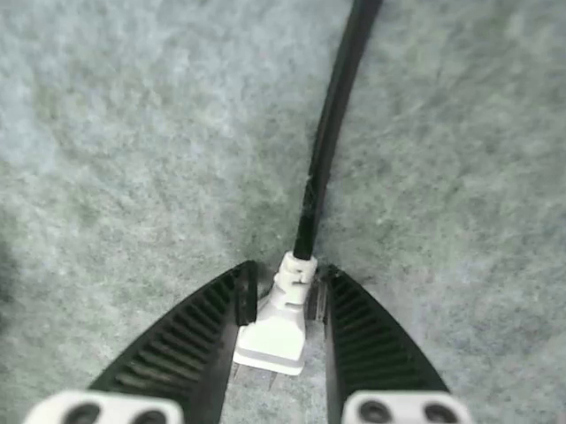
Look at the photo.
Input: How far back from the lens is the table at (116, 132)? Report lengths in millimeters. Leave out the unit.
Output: 100
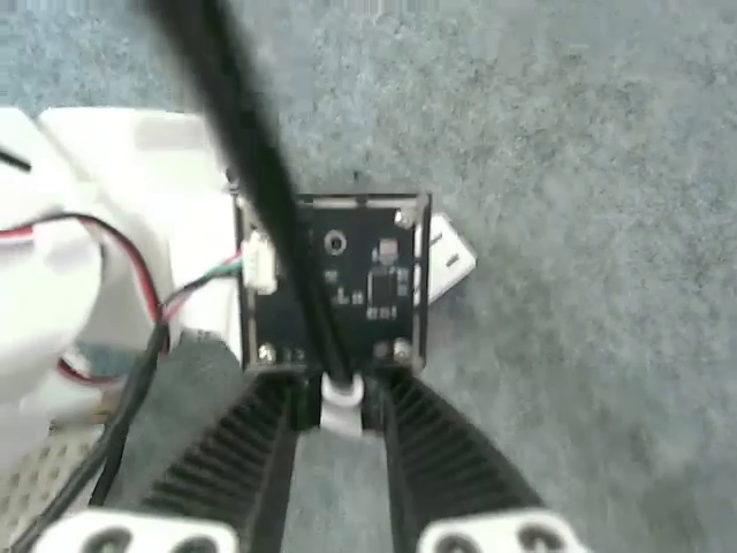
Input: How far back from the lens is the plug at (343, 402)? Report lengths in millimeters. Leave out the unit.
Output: 118
